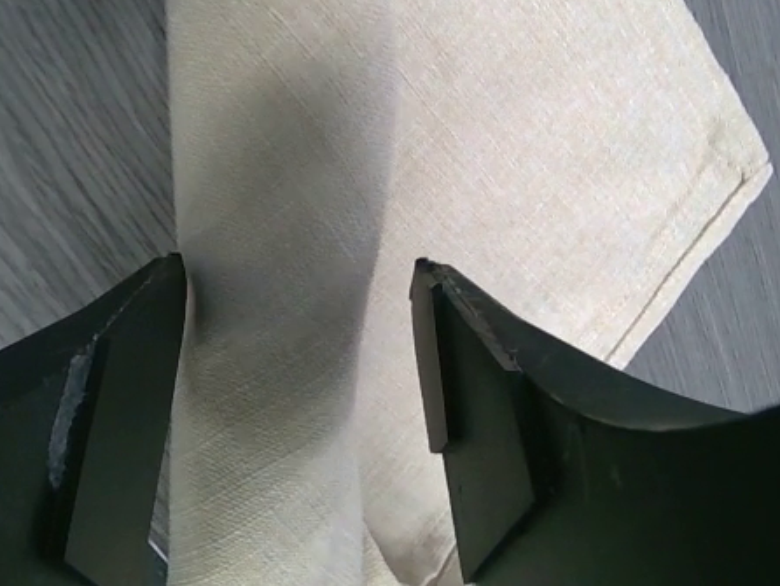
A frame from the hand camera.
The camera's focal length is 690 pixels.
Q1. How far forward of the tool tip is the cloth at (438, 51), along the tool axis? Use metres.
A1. That'd be 0.07 m.

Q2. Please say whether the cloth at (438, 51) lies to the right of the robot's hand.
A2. yes

